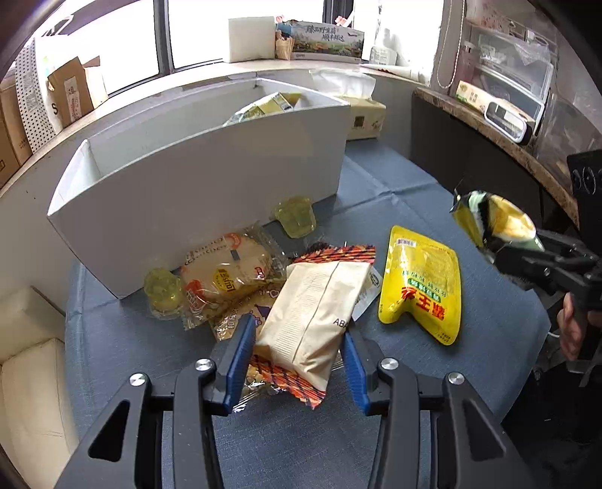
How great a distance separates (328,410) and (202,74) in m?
0.610

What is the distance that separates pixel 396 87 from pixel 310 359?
26.71 inches

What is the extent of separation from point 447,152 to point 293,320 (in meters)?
1.007

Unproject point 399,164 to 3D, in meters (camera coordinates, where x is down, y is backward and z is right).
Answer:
(-0.166, -0.347, 0.177)

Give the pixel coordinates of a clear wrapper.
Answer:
(226, 275)

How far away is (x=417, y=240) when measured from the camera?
23.1 centimetres

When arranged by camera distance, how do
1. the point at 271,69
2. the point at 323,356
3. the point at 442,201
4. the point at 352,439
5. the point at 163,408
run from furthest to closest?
the point at 271,69 → the point at 442,201 → the point at 352,439 → the point at 323,356 → the point at 163,408

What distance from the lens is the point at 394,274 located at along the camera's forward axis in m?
0.195

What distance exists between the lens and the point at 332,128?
20.0 cm

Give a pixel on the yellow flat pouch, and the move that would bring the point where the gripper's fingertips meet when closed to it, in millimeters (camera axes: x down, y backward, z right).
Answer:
[421, 286], offset (-13, -47, 108)

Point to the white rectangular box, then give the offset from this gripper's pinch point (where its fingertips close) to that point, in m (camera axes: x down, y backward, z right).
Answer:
(196,196), offset (-0.086, -0.036, -0.080)

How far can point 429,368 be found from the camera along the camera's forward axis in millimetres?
157

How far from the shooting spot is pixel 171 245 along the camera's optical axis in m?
0.184

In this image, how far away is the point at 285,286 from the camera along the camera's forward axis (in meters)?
0.124

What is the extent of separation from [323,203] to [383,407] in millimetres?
240

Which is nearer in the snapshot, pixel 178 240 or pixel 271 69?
pixel 178 240

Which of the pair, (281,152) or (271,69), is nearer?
(281,152)

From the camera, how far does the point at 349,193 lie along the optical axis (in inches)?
11.31

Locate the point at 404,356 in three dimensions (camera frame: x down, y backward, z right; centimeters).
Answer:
(7.9, -16.4, 8.8)

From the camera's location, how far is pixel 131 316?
174mm
